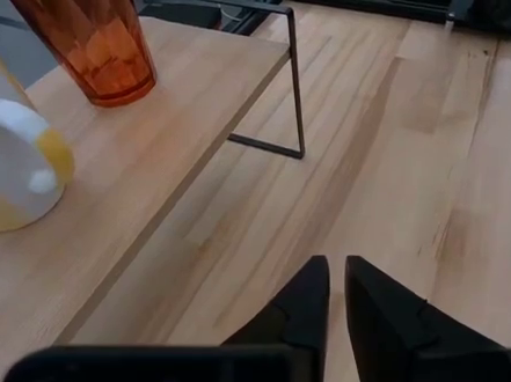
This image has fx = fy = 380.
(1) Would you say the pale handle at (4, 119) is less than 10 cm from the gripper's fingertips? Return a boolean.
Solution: false
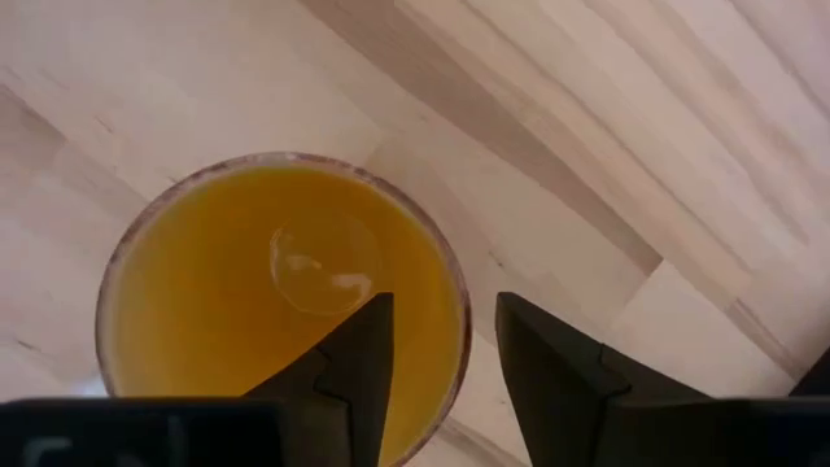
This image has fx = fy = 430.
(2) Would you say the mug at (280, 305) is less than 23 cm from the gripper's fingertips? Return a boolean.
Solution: true
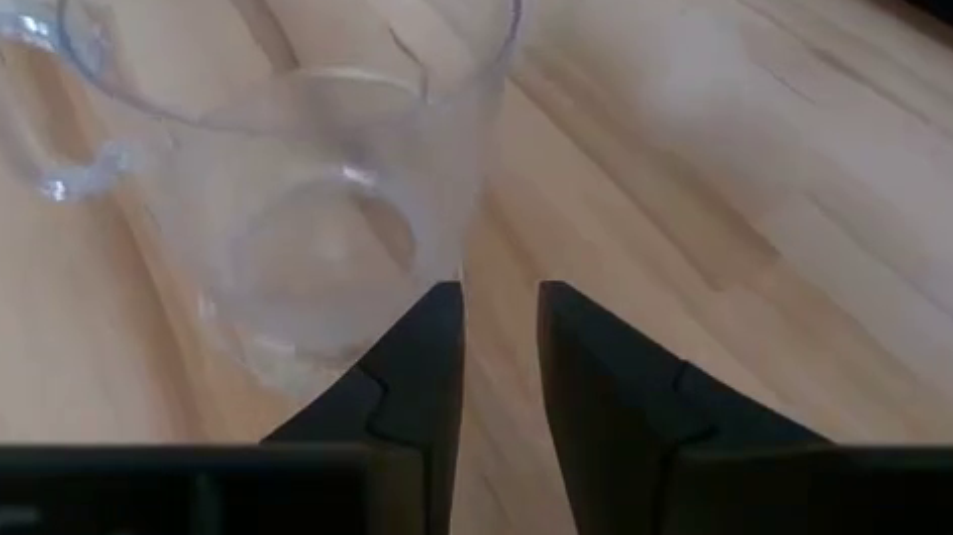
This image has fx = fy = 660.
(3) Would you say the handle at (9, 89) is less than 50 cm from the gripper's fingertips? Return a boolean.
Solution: true
